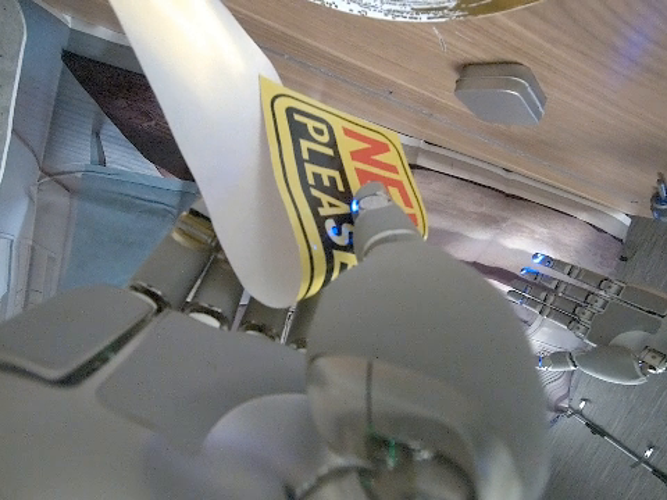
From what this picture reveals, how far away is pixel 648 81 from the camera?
0.853 ft

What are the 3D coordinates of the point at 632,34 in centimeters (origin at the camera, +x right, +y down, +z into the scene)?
(18.1, -12.2, 21.3)

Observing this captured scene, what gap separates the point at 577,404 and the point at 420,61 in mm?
2266

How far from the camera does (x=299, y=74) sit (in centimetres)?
47.5

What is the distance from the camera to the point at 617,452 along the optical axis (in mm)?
1727

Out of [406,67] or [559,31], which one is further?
[406,67]

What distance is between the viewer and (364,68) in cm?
38.3

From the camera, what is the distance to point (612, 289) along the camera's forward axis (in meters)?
0.506

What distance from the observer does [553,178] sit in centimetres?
71.7

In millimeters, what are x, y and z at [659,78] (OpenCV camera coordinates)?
(233, -114, 254)

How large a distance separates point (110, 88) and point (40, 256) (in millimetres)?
334

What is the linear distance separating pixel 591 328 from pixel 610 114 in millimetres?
320

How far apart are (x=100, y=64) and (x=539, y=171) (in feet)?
2.858

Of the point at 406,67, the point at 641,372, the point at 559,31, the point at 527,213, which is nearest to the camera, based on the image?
the point at 559,31

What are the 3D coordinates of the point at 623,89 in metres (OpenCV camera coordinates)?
(0.232, -0.120, 0.281)

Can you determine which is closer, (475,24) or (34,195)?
(475,24)

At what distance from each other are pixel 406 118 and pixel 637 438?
6.759 ft

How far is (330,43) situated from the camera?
339 millimetres

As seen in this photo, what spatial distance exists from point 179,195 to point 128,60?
0.764ft

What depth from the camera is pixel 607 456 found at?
1750 mm

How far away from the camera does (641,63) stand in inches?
9.49

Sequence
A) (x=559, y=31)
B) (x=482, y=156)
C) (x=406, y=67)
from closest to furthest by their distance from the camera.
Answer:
1. (x=559, y=31)
2. (x=406, y=67)
3. (x=482, y=156)
